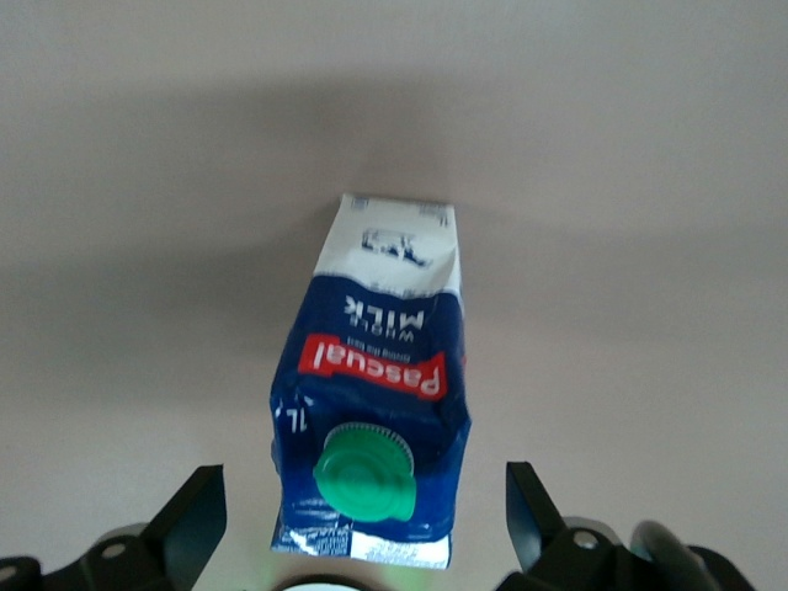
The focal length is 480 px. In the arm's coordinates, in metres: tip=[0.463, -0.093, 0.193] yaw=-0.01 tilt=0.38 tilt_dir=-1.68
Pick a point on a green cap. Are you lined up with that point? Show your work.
Green cap: at (365, 479)
Going straight down, the gripper lands at: (365, 470)
Error right in the image ≈ 0.000 m
Error up in the image ≈ 0.005 m
Image right, in the arm's axes = (cos(yaw), sin(yaw)) = (cos(-0.01), sin(-0.01)) = (1.000, -0.010)
Image up, in the arm's axes = (-sin(yaw), cos(yaw)) = (0.010, 1.000)
Move = error right × image right + error up × image up = 0.000 × (1.000, -0.010) + 0.005 × (0.010, 1.000) = (0.000, 0.005) m
Target = tip + move = (0.463, -0.093) + (0.000, 0.005) = (0.463, -0.088) m
Distance to move = √(0.000² + 0.005²) = 0.005 m
Lined up (within 0.02 m)? 0.005 < 0.02, so yes
